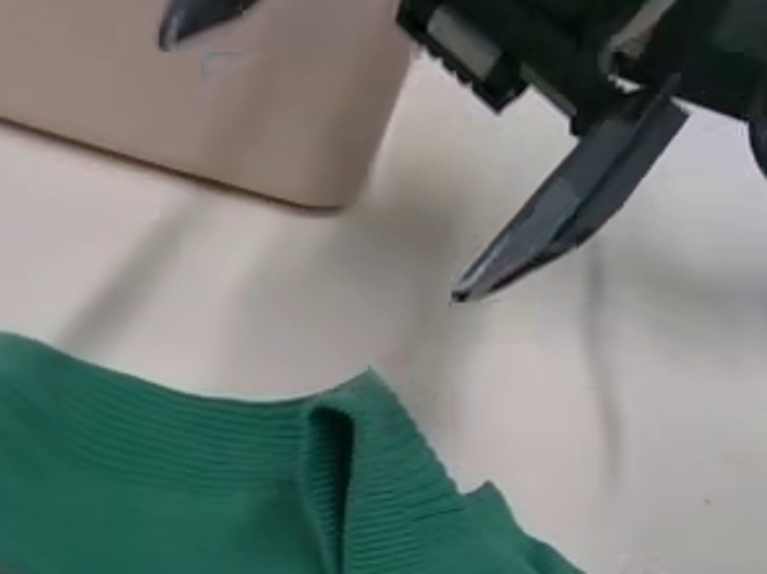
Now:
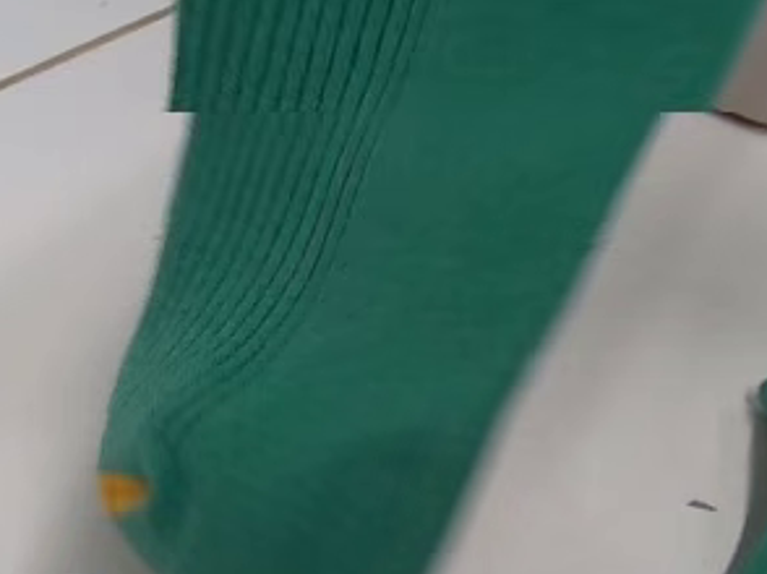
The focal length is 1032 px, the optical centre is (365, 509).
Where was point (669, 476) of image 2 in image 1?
out of view
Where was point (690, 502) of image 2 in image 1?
out of view
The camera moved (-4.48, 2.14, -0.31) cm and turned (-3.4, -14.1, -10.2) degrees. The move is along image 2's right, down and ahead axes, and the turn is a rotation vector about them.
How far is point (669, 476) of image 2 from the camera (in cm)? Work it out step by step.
Match in image 1: out of view, so can't triangulate
Depth: about 24.9 cm
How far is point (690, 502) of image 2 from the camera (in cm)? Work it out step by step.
Match in image 1: out of view, so can't triangulate
Depth: about 24.5 cm
